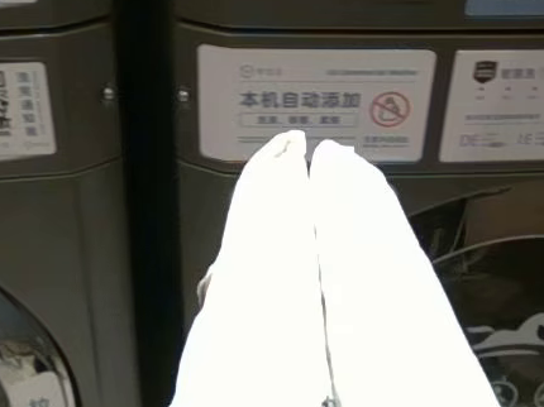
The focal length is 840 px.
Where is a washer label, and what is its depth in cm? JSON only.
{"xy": [352, 95], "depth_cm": 69.0}
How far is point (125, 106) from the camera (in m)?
0.743
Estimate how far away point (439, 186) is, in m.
0.744
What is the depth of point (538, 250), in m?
0.814
